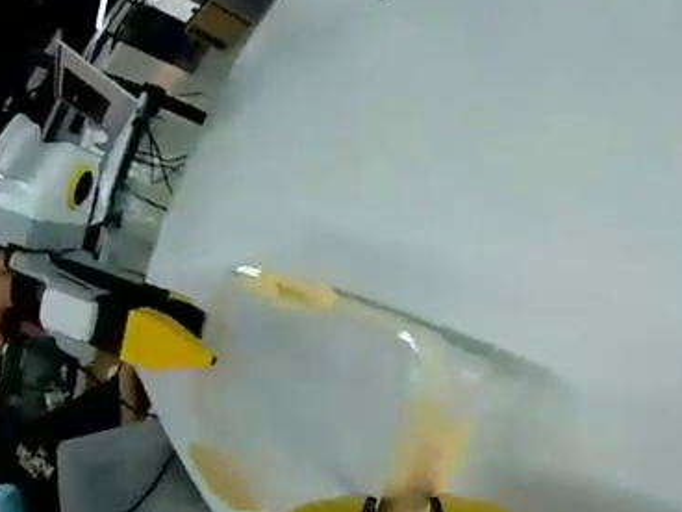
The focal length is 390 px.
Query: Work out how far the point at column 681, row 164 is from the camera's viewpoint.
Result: ~12.8 cm
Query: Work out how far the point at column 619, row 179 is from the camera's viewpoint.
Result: ~15.0 cm
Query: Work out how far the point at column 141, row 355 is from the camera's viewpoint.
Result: ~17.7 cm
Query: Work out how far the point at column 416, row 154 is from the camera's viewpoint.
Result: ~25.8 cm
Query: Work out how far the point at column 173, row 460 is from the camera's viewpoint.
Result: ~44.7 cm
